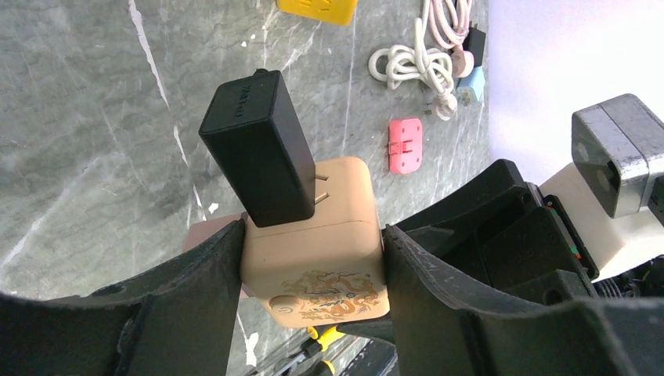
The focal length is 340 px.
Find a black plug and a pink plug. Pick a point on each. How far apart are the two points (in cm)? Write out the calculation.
Black plug: at (250, 132), depth ≈ 10.8 cm
Pink plug: at (404, 127), depth ≈ 40.0 cm
Offset in the image plane ≈ 12.6 cm
Depth offset = 40.0 - 10.8 = 29.2 cm
Straight-line distance = √(offset in the image plane² + depth offset²) = √(12.6² + 29.2²) = 31.8 cm
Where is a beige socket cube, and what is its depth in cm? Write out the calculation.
Pixel: (312, 274)
Edge pixels: (243, 254), (379, 234)
Size in the image = √((379 - 243)² + (254 - 234)²) = 137 px
Physical size ≈ 5.3 cm
Distance from the camera = focal length · physical size / size in the image = 340 · 5.3 / 137 = 13.2 cm
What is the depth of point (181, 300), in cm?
8.2
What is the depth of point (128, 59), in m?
0.194
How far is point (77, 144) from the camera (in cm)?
18.1
